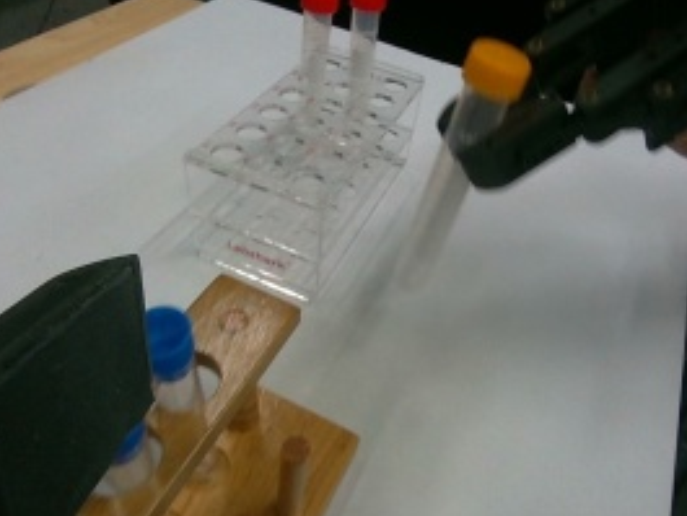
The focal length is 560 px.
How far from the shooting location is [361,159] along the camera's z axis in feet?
1.009

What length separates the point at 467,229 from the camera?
0.380m

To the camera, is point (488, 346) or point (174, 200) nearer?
point (488, 346)

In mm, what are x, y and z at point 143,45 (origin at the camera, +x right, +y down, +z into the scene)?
(-180, -193, 517)

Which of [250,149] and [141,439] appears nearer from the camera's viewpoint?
[141,439]

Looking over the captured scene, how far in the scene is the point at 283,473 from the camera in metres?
0.190

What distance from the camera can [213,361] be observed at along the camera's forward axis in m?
0.191

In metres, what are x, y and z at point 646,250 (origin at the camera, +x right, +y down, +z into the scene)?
(0.211, -0.005, 0.381)

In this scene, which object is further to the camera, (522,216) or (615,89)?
(522,216)

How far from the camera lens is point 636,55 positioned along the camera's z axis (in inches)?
7.25

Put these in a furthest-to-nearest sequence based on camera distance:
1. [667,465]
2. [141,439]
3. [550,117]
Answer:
[667,465], [550,117], [141,439]

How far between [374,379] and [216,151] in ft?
0.479

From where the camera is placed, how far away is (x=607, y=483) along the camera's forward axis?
0.260 meters

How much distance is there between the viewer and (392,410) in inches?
10.96

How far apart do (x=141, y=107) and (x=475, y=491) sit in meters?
0.366

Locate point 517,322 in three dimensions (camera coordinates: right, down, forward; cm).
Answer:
(10.2, 3.8, 32.5)

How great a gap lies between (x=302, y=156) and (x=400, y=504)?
17.8 cm

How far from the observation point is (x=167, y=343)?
151mm

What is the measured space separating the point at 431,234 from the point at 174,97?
1.010ft

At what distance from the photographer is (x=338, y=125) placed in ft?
1.072

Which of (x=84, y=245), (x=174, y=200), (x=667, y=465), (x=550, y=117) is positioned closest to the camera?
(x=550, y=117)

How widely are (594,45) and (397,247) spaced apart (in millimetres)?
181

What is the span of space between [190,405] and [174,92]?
1.164ft
